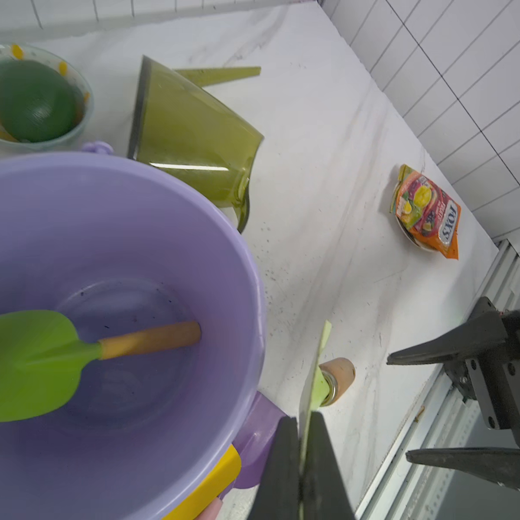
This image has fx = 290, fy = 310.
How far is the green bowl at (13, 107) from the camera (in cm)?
29.6
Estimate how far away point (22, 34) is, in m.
0.378
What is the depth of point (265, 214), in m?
0.441
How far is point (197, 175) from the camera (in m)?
0.320
